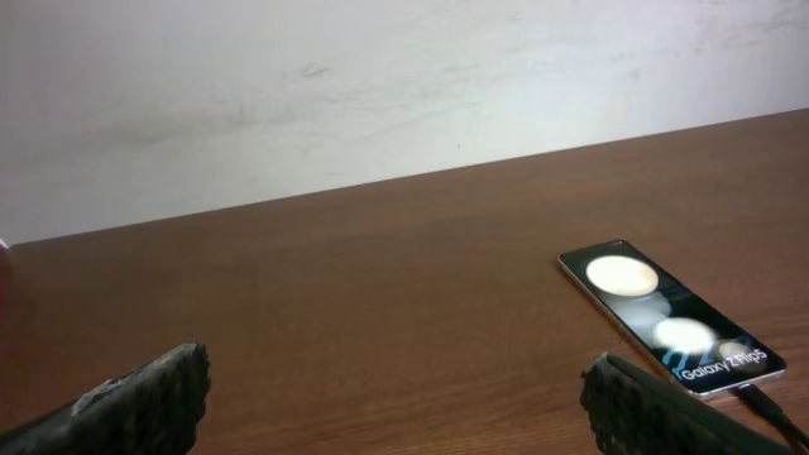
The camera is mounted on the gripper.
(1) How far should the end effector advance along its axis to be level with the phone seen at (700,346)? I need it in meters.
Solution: Along where the gripper points, the separation between its tips and the phone is 0.148 m.
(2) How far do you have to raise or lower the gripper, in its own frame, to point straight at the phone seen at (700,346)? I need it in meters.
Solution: The up/down offset of the phone seen at (700,346) from the tool axis, in the gripper's own frame, is 0.126 m down.
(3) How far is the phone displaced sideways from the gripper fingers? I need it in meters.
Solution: Relative to the jaws, the side-to-side position of the phone is 0.206 m to the right.
